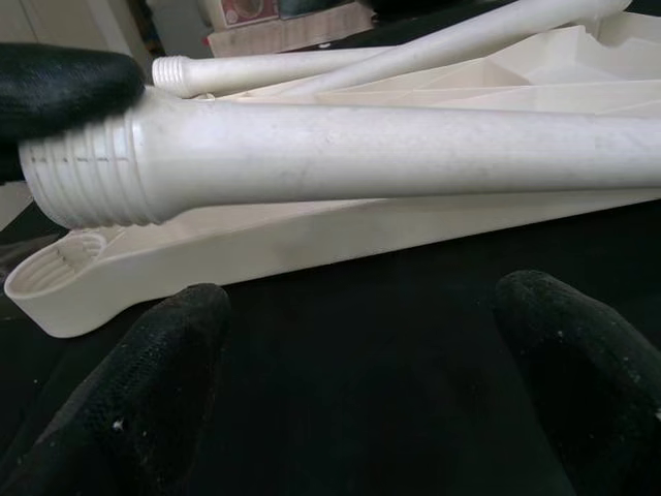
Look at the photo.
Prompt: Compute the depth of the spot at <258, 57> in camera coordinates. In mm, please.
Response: 468 millimetres

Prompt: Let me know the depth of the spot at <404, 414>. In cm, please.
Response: 16.2 centimetres

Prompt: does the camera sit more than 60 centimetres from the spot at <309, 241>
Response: no

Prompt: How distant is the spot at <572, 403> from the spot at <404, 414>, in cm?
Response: 9.9 centimetres

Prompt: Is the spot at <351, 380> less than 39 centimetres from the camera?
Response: yes

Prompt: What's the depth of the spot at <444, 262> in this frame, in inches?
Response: 9.1 inches

